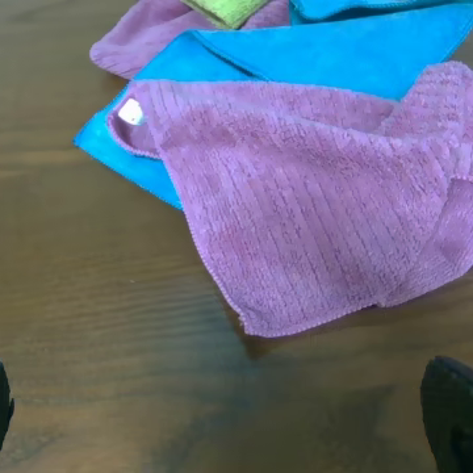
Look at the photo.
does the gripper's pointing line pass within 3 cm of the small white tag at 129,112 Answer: No
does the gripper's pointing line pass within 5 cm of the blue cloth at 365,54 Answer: No
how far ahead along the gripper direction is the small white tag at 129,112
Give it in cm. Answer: Approximately 24.1 cm
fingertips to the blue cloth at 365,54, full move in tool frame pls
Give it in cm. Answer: Right 10.7 cm, then up 6.3 cm, then forward 24.9 cm
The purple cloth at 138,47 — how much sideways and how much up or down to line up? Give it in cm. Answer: Left 6.2 cm, then up 6.6 cm
